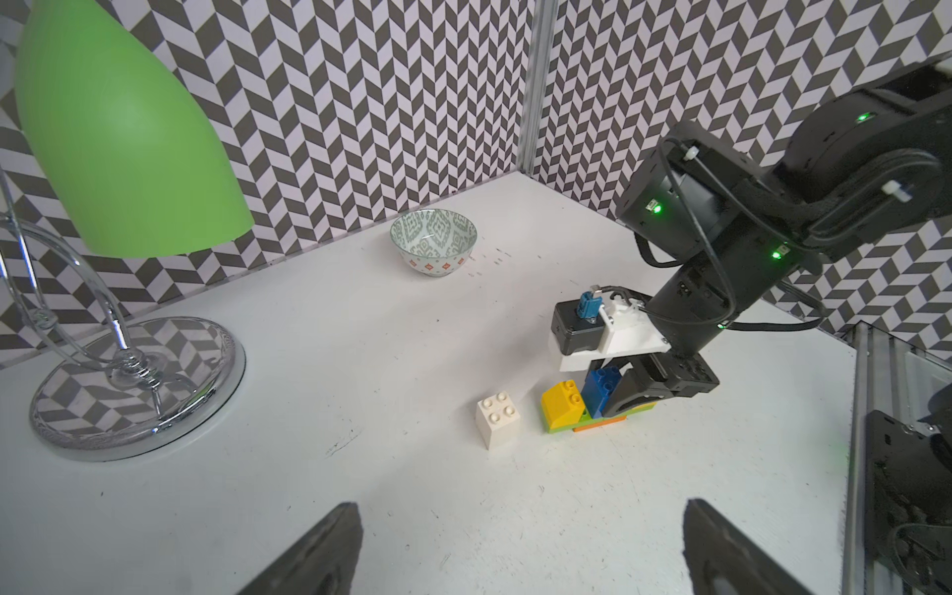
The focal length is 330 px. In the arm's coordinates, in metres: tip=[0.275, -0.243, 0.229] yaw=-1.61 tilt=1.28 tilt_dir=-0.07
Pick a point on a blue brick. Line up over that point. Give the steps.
Blue brick: at (597, 383)
Spot straight below the gripper: below the image
Error right in the image ≈ 0.108 m
Error up in the image ≈ 0.153 m
Image right, in the arm's axes = (cos(yaw), sin(yaw)) = (cos(-1.61), sin(-1.61)) = (-0.039, -0.999)
Image up, in the arm's axes = (-sin(yaw), cos(yaw)) = (0.999, -0.039)
Move = error right * image right + error up * image up = 0.108 * (-0.039, -0.999) + 0.153 * (0.999, -0.039) = (0.149, -0.114) m
New position = tip + move = (0.275, -0.243) + (0.149, -0.114) = (0.424, -0.357) m
Distance to move = sqrt(0.149^2 + (-0.114)^2) = 0.188 m
Already lined up (within 0.02 m)? 0.188 >= 0.02, so no
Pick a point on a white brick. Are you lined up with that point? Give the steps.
White brick: at (497, 417)
Spot straight below the gripper: below the image
Error right in the image ≈ 0.016 m
Error up in the image ≈ 0.127 m
Image right, in the arm's axes = (cos(yaw), sin(yaw)) = (cos(-1.61), sin(-1.61)) = (-0.039, -0.999)
Image up, in the arm's axes = (-sin(yaw), cos(yaw)) = (0.999, -0.039)
Move = error right * image right + error up * image up = 0.016 * (-0.039, -0.999) + 0.127 * (0.999, -0.039) = (0.126, -0.021) m
New position = tip + move = (0.275, -0.243) + (0.126, -0.021) = (0.401, -0.264) m
Distance to move = sqrt(0.126^2 + (-0.021)^2) = 0.128 m
Lined up (within 0.02 m)? 0.128 >= 0.02, so no
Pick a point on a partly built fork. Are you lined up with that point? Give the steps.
Partly built fork: at (576, 425)
Spot straight below the gripper: below the image
Error right in the image ≈ 0.099 m
Error up in the image ≈ 0.139 m
Image right, in the arm's axes = (cos(yaw), sin(yaw)) = (cos(-1.61), sin(-1.61)) = (-0.039, -0.999)
Image up, in the arm's axes = (-sin(yaw), cos(yaw)) = (0.999, -0.039)
Move = error right * image right + error up * image up = 0.099 * (-0.039, -0.999) + 0.139 * (0.999, -0.039) = (0.135, -0.104) m
New position = tip + move = (0.275, -0.243) + (0.135, -0.104) = (0.410, -0.347) m
Distance to move = sqrt(0.135^2 + (-0.104)^2) = 0.170 m
Lined up (within 0.02 m)? 0.170 >= 0.02, so no
